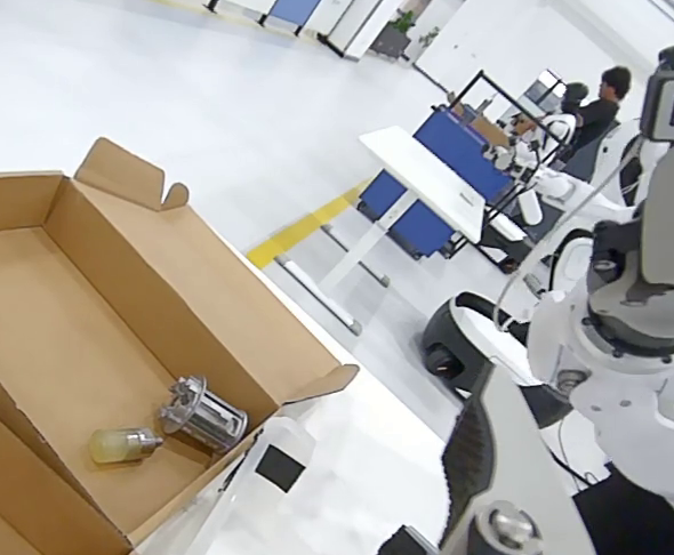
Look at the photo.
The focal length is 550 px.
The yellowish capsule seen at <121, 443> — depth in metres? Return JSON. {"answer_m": 0.37}
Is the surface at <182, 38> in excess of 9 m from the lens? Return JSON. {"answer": false}
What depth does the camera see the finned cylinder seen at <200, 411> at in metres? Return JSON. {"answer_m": 0.43}
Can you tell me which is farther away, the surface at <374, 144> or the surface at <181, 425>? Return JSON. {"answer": "surface at <374, 144>"}
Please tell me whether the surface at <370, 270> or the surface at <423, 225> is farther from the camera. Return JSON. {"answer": "surface at <423, 225>"}
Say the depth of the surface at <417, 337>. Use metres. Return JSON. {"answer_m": 2.89}
